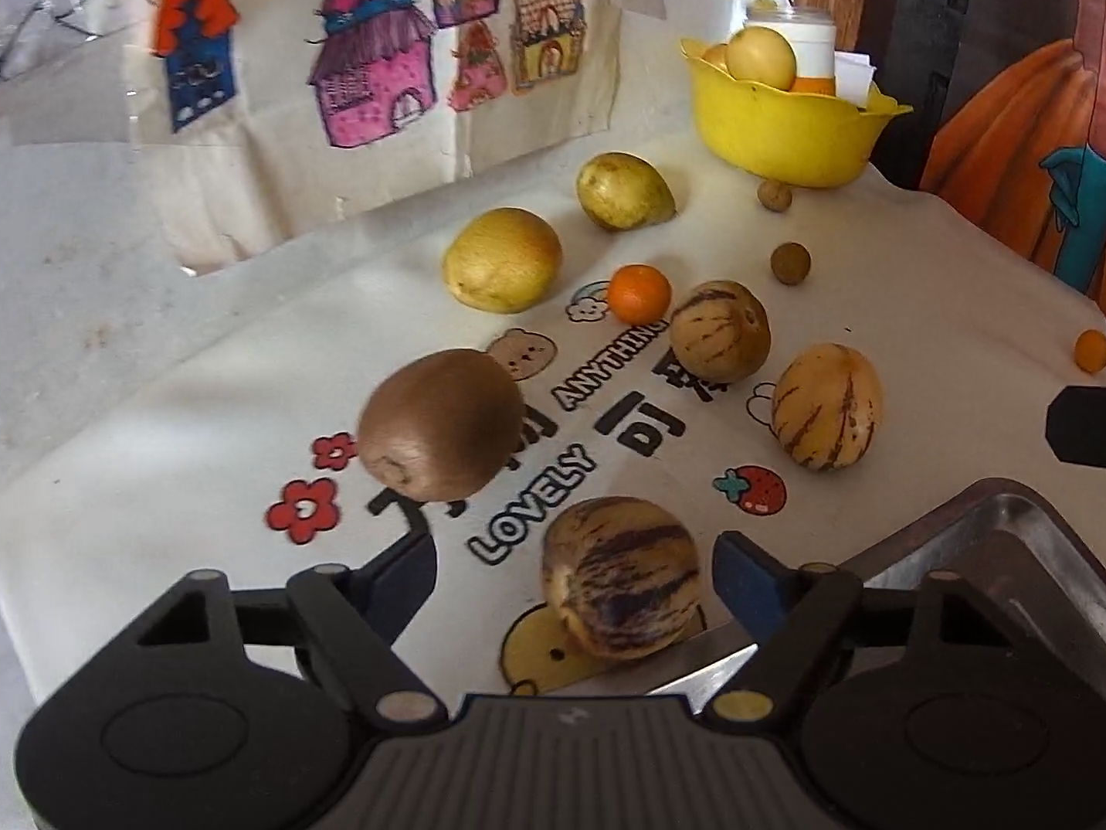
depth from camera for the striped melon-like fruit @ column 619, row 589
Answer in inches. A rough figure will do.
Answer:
~6 in
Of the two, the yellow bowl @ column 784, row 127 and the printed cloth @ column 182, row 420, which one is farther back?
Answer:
The yellow bowl
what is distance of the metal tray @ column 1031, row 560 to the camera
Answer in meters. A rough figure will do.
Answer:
~0.20 m
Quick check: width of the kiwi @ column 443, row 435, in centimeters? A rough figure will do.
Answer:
~6 cm
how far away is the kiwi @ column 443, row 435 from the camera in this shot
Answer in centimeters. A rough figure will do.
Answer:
~19 cm
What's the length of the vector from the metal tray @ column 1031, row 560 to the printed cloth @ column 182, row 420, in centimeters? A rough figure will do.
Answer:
~41 cm
